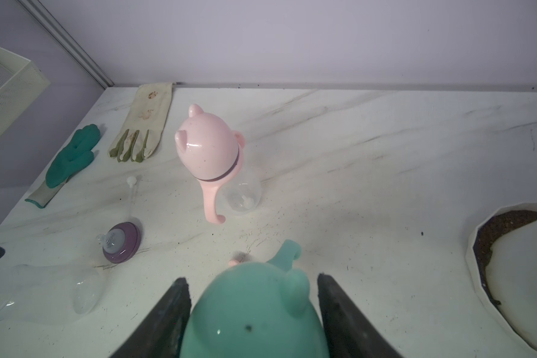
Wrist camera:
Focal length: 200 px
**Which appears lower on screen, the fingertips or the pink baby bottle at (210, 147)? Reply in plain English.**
In the image, the fingertips appear lower than the pink baby bottle at (210, 147).

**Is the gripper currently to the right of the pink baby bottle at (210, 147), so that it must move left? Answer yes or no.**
Yes

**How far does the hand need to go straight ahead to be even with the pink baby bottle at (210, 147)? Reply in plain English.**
The along-axis distance from the fingertips to the pink baby bottle at (210, 147) works out to 13.7cm.

